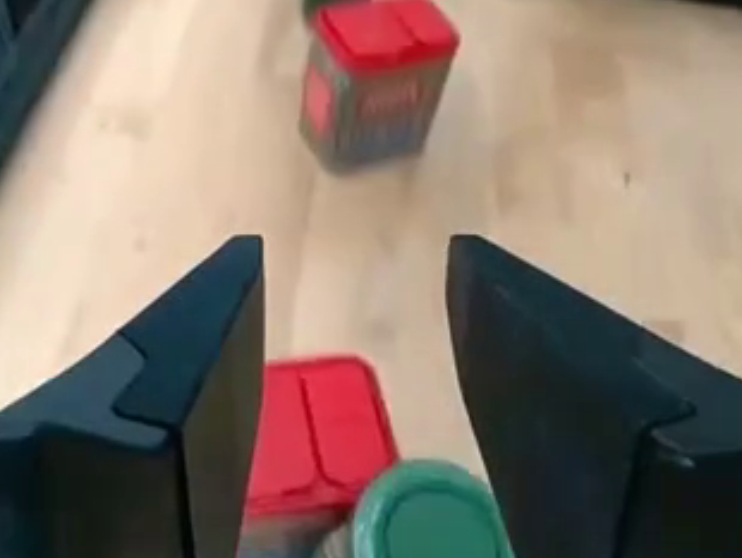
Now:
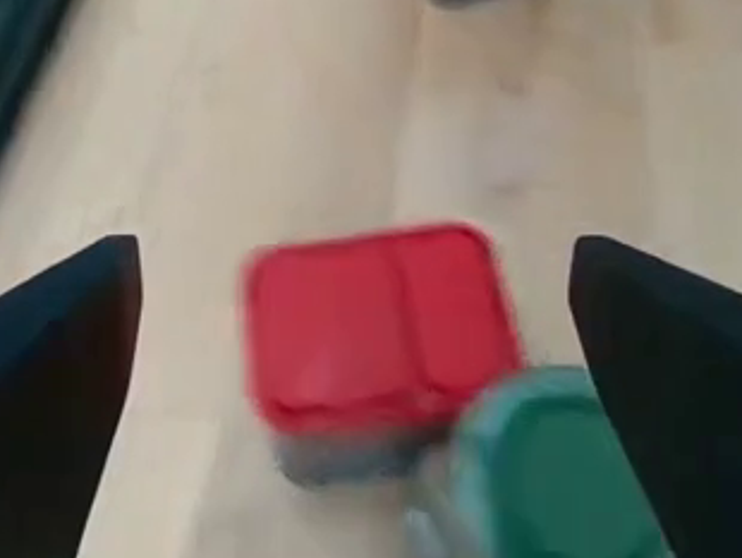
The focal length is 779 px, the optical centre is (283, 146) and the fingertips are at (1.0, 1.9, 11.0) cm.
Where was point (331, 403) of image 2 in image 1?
[254, 496]
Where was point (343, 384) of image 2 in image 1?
[262, 482]
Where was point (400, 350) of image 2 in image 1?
[306, 454]
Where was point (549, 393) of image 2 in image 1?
[421, 479]
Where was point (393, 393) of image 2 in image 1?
[301, 488]
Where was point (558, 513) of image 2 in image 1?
out of view
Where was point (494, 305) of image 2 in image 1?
[377, 417]
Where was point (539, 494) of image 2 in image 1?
[415, 553]
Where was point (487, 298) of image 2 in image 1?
[372, 412]
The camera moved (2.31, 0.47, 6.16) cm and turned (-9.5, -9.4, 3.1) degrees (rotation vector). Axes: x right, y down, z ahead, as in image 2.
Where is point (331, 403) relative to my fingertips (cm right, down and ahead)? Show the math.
In image 1: (254, 496)
Lens distortion: small
Corrected for the turn = (254, 496) rotated by (9.5, 9.4, -3.1) degrees = (395, 350)
Disparity in x = 395 - 331 = 64 px
Pixels from centre = 395 - 283 = 112 px
Depth = (focal length * move right - pixels from centre * move ahead) / disparity = (779 * 2.31 - 112 * 6.16) / 64 = (1799.49 - 689.92) / 64 = 1109.57 / 64 = 17.3 cm
Right of the camera = (x - centre x) * depth / focal length = (331 - 283) * 17.3 / 779 = 1.1 cm
Down from the camera = (y - centre y) * depth / focal length = (403 - 146) * 17.3 / 779 = 5.7 cm
Offset = (right, down, depth) - fingertips = (1.1, 5.7, 17.3) - (1.0, 1.9, 11.0) = (0.1, 3.8, 6.3) cm
Between the fingers? no
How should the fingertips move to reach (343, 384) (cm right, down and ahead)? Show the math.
In image 1: (262, 482)
Lens distortion: small
Corrected for the turn = (262, 482) rotated by (9.5, 9.4, -3.1) degrees = (402, 338)
Disparity in x = 402 - 343 = 59 px
Pixels from centre = 402 - 283 = 119 px
Depth = (focal length * move right - pixels from centre * move ahead) / disparity = (779 * 2.31 - 119 * 6.16) / 59 = (1799.49 - 733.04) / 59 = 1066.45 / 59 = 18.1 cm
Right of the camera = (x - centre x) * depth / focal length = (343 - 283) * 18.1 / 779 = 1.4 cm
Down from the camera = (y - centre y) * depth / focal length = (384 - 146) * 18.1 / 779 = 5.5 cm
Offset = (right, down, depth) - fingertips = (1.4, 5.5, 18.1) - (1.0, 1.9, 11.0) = (0.4, 3.6, 7.1) cm
Between the fingers? no
